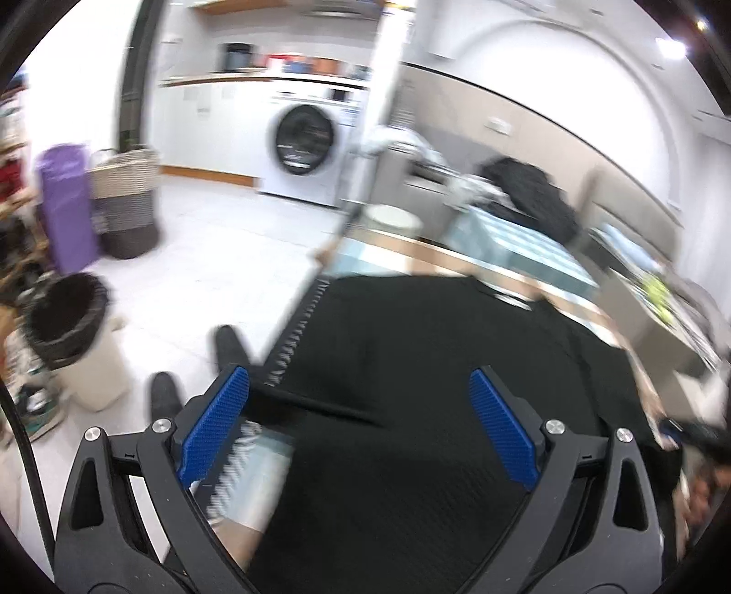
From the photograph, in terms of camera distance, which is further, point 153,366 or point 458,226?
point 458,226

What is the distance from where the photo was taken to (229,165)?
6.705ft

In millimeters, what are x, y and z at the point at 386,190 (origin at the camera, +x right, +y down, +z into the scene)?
(194, -624, 1778)

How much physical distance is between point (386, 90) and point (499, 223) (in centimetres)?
120.5

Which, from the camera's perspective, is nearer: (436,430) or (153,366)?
(436,430)

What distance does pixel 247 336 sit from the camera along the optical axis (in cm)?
96.4

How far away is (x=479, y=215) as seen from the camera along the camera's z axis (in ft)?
4.829

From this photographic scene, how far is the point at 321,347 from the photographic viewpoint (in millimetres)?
303

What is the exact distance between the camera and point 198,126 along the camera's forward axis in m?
1.870

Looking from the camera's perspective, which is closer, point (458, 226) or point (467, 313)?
point (467, 313)

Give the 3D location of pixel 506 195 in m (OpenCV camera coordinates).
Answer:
(1.034, -0.621, 1.680)

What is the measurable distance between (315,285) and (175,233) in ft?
4.820

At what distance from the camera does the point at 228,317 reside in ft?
3.329

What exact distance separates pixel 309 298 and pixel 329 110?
1.845 metres

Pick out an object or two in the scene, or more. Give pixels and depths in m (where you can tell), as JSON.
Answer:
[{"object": "laundry basket", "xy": [126, 201], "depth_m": 0.905}, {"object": "black textured garment", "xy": [411, 366], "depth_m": 0.323}, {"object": "lined bin", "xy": [69, 329]}, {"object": "washing machine", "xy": [306, 146], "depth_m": 1.890}, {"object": "purple bag", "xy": [66, 201]}]

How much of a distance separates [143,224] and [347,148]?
1437 millimetres

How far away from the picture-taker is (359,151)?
1.674m

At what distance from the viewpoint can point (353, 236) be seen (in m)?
0.610
